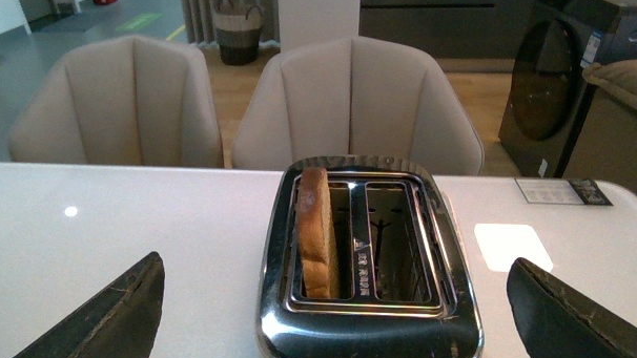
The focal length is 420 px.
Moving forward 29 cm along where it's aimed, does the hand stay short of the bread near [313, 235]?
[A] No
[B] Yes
[A]
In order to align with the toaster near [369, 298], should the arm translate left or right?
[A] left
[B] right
[B]
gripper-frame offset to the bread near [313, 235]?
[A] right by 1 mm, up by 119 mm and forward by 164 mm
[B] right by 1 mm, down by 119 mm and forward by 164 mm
[B]
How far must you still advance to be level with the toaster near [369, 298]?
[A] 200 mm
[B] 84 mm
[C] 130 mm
[C]
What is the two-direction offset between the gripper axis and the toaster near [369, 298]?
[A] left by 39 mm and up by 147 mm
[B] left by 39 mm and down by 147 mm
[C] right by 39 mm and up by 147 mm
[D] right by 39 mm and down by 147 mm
[D]
